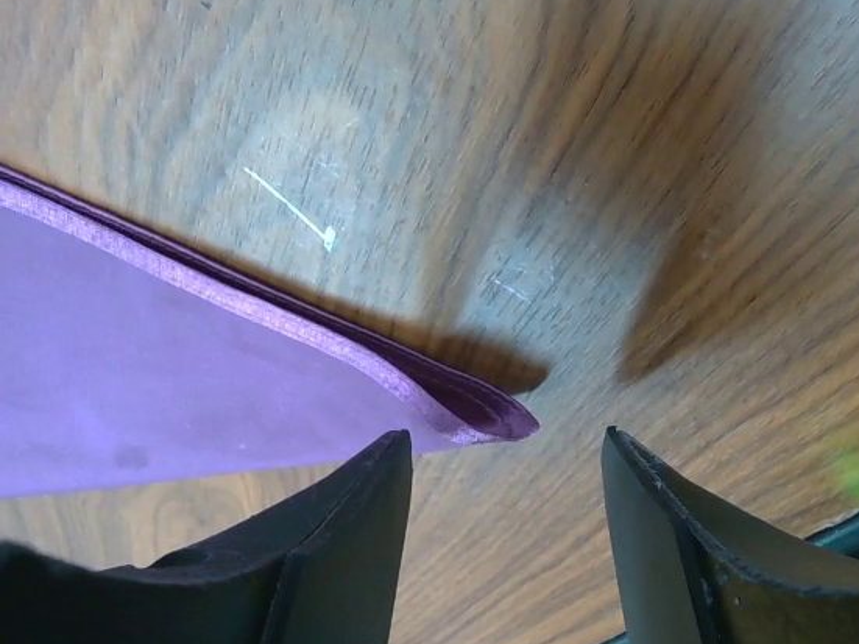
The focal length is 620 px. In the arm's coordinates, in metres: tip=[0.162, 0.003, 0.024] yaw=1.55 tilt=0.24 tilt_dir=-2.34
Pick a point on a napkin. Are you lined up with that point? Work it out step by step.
Napkin: at (156, 360)
Spot straight below the gripper: (510, 422)
Gap right in the image: about -0.105 m
Gap up in the image: about -0.001 m
Image right, in the arm's axes = (cos(yaw), sin(yaw)) = (cos(1.55), sin(1.55)) = (0.021, 1.000)
Image up, in the arm's axes = (-sin(yaw), cos(yaw)) = (-1.000, 0.021)
Move = gap right * image right + gap up * image up = -0.105 * (0.021, 1.000) + (-0.001) * (-1.000, 0.021) = (-0.001, -0.105) m
New position = tip + move = (0.162, 0.003) + (-0.001, -0.105) = (0.161, -0.102) m
Length of the move = sqrt((-0.001)^2 + (-0.105)^2) = 0.105 m
Lined up (within 0.02 m)? 0.105 >= 0.02, so no
